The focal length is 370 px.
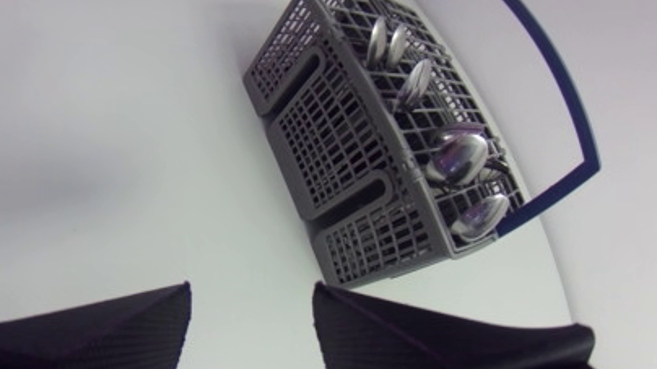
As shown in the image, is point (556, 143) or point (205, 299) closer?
point (205, 299)

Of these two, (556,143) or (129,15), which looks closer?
(129,15)

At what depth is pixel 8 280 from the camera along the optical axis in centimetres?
15.1

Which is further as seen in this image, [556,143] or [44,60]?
[556,143]

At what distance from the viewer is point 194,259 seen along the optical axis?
0.231m

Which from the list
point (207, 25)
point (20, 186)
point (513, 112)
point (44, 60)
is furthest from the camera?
point (513, 112)

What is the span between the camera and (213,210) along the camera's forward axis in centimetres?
25.5

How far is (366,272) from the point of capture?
25.2cm

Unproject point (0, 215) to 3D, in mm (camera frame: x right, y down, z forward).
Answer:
(-199, 18, 161)

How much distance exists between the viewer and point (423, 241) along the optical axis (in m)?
0.215

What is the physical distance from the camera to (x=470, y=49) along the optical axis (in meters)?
0.683

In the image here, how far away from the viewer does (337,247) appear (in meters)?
0.271

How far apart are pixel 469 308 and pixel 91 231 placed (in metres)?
0.378

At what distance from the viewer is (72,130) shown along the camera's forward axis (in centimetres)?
21.3

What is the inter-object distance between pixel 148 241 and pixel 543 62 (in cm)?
68.9

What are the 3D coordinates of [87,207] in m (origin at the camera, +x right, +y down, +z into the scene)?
(-0.153, 0.014, 0.200)

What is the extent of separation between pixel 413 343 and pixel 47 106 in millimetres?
275

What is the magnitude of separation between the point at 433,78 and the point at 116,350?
10.84 inches

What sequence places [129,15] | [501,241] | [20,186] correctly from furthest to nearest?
[501,241] → [129,15] → [20,186]

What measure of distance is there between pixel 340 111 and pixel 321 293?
0.164 metres

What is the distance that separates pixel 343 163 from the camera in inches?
9.98

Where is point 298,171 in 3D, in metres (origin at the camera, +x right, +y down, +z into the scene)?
(-0.023, -0.010, 0.290)

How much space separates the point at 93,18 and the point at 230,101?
0.502 ft
